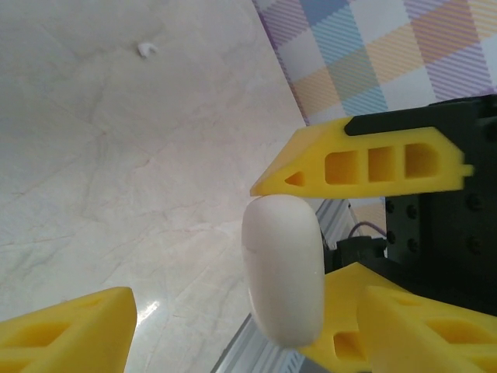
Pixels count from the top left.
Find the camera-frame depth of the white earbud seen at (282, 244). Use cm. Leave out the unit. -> 8.0
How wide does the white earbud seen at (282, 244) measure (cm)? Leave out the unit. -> 2.2
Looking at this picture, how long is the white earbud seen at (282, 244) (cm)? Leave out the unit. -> 4.1
